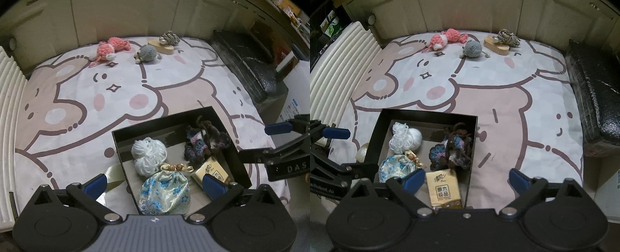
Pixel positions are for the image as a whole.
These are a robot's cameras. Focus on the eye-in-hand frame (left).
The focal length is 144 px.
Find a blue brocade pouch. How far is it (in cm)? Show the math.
Location: (165, 194)
Edges: (140, 187), (190, 192)
Apparent size = √((190 − 140)² + (192 − 187)²) = 50 px
True size ≈ 8.0 cm
Distance = focal length × true size / apparent size = 144 × 8.0 / 50 = 23.0 cm
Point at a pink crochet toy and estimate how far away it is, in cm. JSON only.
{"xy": [112, 48], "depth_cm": 33.9}
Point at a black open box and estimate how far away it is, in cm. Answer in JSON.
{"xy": [234, 149], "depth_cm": 23.8}
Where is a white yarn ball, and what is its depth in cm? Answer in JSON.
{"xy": [149, 155], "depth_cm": 21.9}
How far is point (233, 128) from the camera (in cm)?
32.0
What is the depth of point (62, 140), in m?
0.26
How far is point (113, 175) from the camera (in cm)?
24.4
